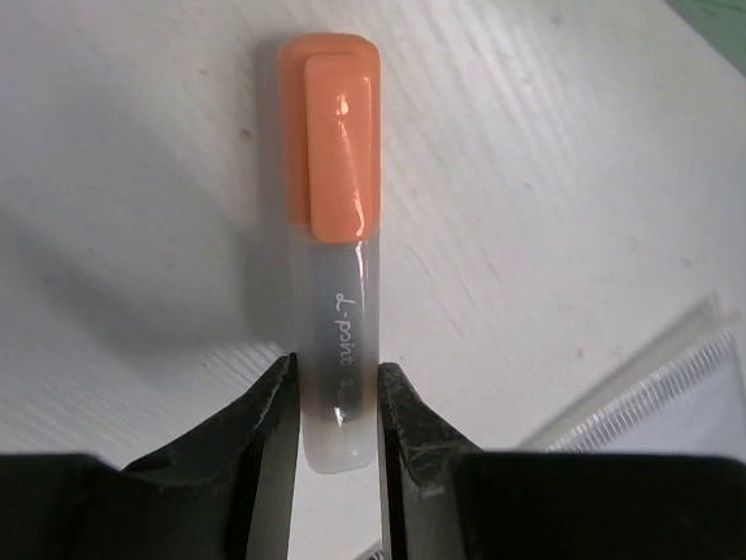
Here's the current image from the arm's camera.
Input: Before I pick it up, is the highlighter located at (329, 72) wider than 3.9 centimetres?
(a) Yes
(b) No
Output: (b) No
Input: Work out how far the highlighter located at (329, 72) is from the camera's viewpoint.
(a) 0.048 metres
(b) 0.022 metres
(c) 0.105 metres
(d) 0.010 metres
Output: (c) 0.105 metres
